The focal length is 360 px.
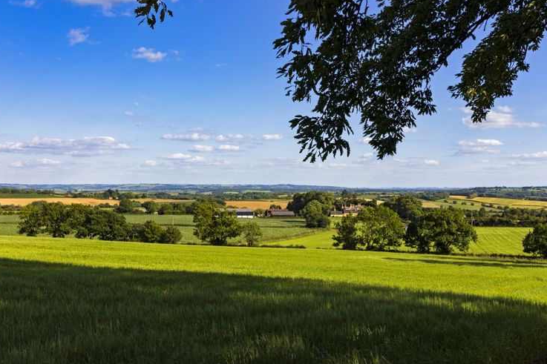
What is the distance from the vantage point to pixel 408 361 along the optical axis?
4464 mm

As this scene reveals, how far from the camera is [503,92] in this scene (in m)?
8.66

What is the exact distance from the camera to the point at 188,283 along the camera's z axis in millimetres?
11576

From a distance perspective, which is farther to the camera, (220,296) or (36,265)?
(36,265)

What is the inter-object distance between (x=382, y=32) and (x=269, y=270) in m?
17.8

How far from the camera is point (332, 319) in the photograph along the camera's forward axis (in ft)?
20.6

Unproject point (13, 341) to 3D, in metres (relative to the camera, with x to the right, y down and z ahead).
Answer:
(-3.28, 2.01, 4.74)

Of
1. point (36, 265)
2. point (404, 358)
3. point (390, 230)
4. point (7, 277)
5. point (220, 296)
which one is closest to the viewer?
point (404, 358)

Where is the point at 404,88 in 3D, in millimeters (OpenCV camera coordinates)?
(2219, -1582, 5913)

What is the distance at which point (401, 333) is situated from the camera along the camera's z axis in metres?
5.40

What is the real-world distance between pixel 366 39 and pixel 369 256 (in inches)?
1904

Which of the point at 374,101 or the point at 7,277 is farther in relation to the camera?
the point at 7,277

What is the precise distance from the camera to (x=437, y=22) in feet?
20.5

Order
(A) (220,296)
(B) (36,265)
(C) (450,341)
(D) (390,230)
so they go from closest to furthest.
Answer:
1. (C) (450,341)
2. (A) (220,296)
3. (B) (36,265)
4. (D) (390,230)

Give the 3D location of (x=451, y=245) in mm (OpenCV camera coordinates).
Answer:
(32874, 11654, 66045)

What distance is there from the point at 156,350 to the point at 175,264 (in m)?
20.3

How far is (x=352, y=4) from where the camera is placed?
4813mm

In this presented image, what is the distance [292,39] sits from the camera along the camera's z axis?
4.45 m

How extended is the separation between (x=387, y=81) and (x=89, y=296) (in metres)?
7.77

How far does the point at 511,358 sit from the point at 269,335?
3.45m

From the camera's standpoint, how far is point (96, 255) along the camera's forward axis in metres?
27.6

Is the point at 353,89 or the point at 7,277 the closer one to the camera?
the point at 353,89

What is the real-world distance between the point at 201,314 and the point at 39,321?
2.48 meters
